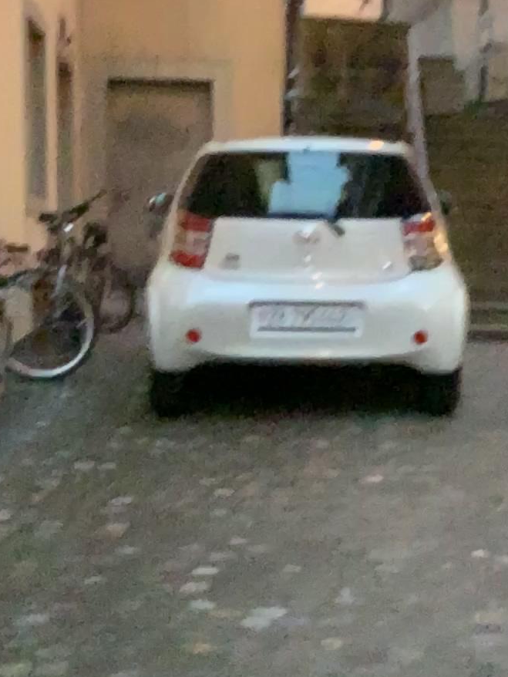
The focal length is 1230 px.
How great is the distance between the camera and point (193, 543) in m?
4.21

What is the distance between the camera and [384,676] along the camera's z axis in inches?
121

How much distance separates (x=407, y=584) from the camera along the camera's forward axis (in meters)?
3.77

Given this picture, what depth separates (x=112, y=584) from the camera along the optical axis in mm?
3815
